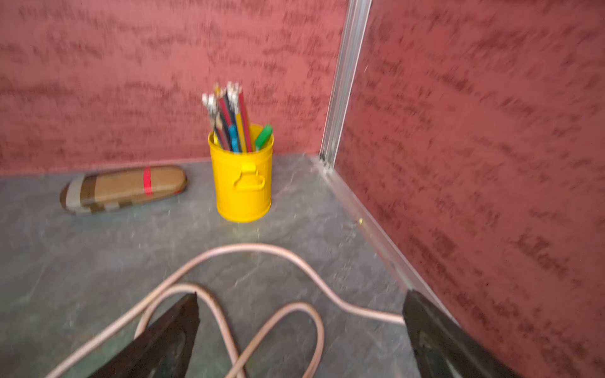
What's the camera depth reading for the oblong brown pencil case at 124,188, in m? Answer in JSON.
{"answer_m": 0.320}

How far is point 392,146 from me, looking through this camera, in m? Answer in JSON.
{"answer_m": 0.389}

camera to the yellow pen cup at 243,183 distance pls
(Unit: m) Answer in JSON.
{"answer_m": 0.296}

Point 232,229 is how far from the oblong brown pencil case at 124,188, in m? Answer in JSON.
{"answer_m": 0.170}

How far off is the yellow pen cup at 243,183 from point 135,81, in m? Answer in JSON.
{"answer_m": 0.269}

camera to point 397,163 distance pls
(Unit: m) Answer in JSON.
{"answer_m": 0.381}

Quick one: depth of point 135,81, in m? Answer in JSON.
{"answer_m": 0.364}

